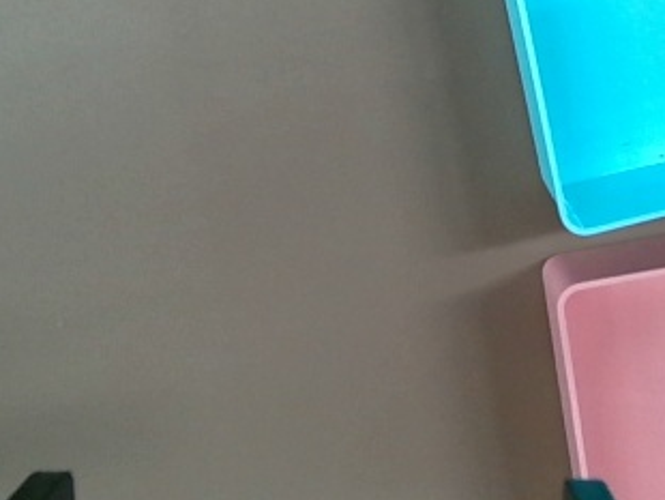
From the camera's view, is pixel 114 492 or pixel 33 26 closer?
pixel 33 26

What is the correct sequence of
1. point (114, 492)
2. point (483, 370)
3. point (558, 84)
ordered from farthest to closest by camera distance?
point (114, 492) → point (483, 370) → point (558, 84)

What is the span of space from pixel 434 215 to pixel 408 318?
76mm

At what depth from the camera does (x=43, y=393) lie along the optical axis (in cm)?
61.7

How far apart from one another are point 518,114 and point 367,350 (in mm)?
196

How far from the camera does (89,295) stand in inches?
23.54

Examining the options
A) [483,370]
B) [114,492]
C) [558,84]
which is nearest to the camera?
[558,84]

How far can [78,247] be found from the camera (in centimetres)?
59.0

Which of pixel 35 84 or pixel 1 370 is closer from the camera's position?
pixel 35 84

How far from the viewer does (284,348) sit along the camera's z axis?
0.599 metres

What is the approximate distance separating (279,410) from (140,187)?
0.187 m

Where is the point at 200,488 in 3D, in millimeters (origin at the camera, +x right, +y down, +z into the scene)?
(-96, 174, 628)

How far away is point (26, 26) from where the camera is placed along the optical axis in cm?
55.7

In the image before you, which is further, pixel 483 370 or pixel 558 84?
pixel 483 370

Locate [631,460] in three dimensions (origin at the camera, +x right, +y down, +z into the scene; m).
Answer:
(0.220, 0.154, 0.606)

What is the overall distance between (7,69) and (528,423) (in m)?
0.439

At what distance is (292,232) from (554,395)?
0.221 metres

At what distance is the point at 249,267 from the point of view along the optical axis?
0.587 meters

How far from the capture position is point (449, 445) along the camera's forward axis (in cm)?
60.9

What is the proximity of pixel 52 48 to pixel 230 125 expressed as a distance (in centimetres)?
12.9

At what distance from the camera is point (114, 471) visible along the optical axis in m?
0.628

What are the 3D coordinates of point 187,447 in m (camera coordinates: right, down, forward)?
(-0.104, 0.143, 0.621)

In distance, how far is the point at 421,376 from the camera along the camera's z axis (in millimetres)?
598
